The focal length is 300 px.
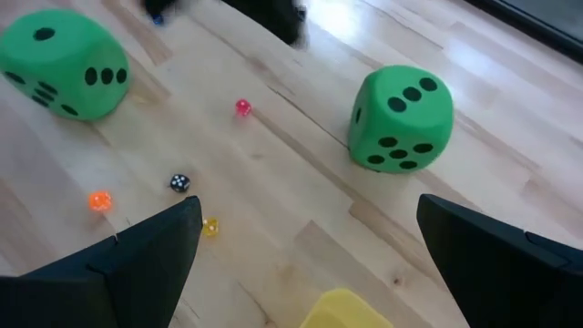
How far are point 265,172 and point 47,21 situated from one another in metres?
0.248

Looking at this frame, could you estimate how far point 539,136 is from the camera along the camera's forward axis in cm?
36.0

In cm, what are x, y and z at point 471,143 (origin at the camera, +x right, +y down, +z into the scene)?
(21.3, -2.2, 34.7)

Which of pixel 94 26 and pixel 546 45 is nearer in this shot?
pixel 94 26

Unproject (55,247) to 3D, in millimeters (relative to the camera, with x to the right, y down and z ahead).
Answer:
(-208, 75, 260)

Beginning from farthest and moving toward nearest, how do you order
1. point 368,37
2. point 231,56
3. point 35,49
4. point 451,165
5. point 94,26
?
point 368,37
point 231,56
point 451,165
point 94,26
point 35,49

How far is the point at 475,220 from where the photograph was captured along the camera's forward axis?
83 millimetres

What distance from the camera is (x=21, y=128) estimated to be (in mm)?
311

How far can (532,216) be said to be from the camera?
1.018 ft

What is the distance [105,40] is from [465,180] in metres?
0.399

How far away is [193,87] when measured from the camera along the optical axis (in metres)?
0.353

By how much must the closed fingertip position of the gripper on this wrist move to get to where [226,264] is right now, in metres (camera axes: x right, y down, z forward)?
(-0.068, 0.073, 0.155)

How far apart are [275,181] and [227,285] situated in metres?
0.107

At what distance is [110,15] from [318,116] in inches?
12.40

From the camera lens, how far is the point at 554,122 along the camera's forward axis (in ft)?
1.221

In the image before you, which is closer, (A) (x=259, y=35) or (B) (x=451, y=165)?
(B) (x=451, y=165)

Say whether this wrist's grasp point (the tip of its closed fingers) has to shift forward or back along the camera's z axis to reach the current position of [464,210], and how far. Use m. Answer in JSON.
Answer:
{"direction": "back", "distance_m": 0.018}

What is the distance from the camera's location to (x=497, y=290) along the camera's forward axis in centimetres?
7.3

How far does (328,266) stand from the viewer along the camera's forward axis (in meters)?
0.271

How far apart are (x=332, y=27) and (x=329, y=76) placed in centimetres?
9.5

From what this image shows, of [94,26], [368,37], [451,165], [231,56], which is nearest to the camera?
[94,26]

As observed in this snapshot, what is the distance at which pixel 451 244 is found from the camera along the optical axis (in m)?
0.089

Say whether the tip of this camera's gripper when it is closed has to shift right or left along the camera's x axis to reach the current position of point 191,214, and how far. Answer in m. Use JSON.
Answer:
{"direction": "left", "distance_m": 0.042}

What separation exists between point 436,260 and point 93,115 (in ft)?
1.117

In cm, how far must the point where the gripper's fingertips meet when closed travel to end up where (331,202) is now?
19.4

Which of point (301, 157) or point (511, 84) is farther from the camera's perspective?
point (511, 84)

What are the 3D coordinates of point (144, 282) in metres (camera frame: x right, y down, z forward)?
(-0.035, 0.029, 0.071)
